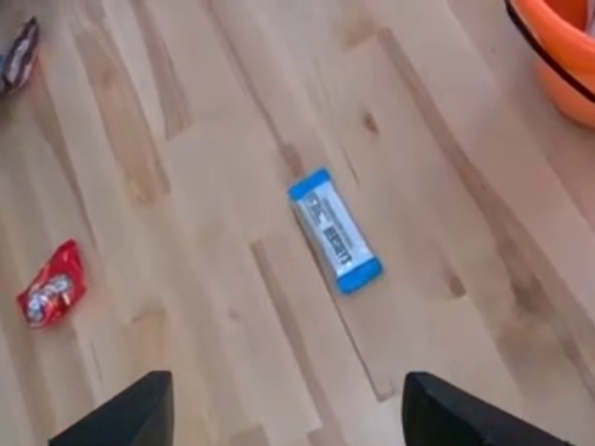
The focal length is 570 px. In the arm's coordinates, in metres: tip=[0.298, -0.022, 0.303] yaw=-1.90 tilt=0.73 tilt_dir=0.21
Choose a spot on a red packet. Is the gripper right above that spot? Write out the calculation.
Red packet: at (51, 294)
Going straight down, the gripper lands at: (457, 439)
Offset right in the image ≈ -0.330 m
Offset up in the image ≈ 0.128 m
Image right, in the arm's axes = (cos(yaw), sin(yaw)) = (cos(-1.90), sin(-1.90)) = (-0.323, -0.946)
Image up, in the arm's axes = (-sin(yaw), cos(yaw)) = (0.946, -0.323)
Move = offset right × image right + offset up × image up = -0.330 × (-0.323, -0.946) + 0.128 × (0.946, -0.323) = (0.228, 0.271) m
New position = tip + move = (0.298, -0.022) + (0.228, 0.271) = (0.526, 0.249) m
Length of the move = √(0.228² + 0.271²) = 0.354 m
Lined up (within 0.02 m)? 0.354 ≥ 0.02, so no
